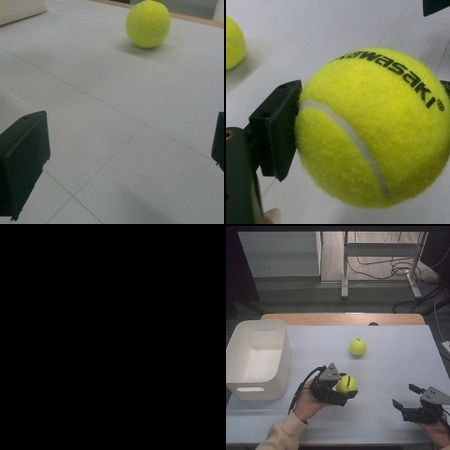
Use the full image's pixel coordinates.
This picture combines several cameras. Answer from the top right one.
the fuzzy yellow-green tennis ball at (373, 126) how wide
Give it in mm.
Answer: About 55 mm.
